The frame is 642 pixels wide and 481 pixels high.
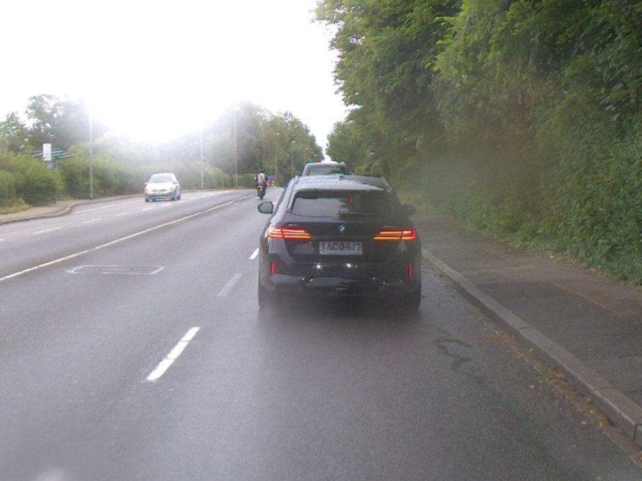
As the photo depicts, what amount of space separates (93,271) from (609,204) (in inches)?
310

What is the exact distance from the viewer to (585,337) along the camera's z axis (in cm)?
997

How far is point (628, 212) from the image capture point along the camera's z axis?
13.9 m

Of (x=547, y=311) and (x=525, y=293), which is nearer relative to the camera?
(x=547, y=311)

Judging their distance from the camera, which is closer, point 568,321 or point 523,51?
point 568,321

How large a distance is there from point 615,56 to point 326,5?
4834 centimetres

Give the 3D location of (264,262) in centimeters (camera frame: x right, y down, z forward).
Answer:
(-59, 22, 1169)

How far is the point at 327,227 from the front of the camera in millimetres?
11660

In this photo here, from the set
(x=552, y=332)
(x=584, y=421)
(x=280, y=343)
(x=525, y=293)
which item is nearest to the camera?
(x=584, y=421)

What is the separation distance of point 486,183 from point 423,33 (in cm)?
775

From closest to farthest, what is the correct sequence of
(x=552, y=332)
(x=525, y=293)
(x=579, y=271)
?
(x=552, y=332)
(x=525, y=293)
(x=579, y=271)

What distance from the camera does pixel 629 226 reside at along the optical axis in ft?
44.4

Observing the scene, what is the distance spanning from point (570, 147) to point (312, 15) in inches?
1682

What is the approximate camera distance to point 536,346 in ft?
33.1

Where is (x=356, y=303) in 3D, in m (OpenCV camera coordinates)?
(0.38, 0.64, 11.66)

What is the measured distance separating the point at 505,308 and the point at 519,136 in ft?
32.1

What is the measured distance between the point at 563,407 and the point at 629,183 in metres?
6.75

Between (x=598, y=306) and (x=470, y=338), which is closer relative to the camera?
(x=470, y=338)

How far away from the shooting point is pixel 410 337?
11654 millimetres

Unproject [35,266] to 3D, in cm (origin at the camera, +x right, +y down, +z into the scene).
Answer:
(-464, 40, 1803)

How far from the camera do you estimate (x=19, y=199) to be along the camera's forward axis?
51.4 m

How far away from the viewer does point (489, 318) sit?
1189 cm

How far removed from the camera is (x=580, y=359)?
887cm
